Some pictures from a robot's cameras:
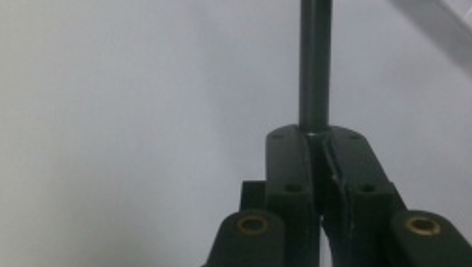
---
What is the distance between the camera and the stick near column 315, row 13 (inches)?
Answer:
3.2 in
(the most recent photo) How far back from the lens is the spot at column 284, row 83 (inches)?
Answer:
7.4 in
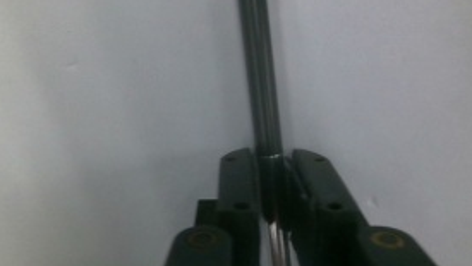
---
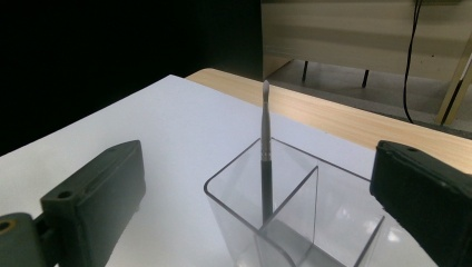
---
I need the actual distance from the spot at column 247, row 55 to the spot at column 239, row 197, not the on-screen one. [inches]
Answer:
45.4 in
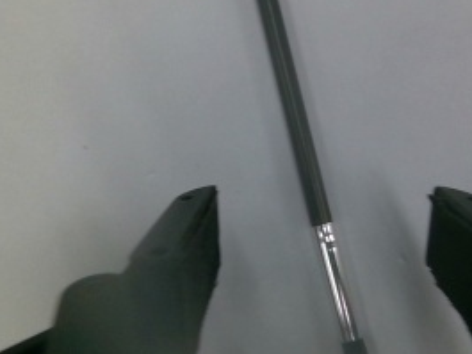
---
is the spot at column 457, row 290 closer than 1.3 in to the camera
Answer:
no
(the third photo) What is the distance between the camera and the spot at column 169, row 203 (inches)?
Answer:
10.4 in
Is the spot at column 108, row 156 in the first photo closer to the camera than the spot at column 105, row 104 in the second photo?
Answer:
no
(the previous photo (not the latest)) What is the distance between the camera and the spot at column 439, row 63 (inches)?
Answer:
41.3 in
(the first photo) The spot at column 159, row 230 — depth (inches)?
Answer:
6.7 in
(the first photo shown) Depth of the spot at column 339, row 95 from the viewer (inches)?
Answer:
7.2 in
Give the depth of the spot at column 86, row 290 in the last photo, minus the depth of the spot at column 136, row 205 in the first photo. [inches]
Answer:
-4.3 in
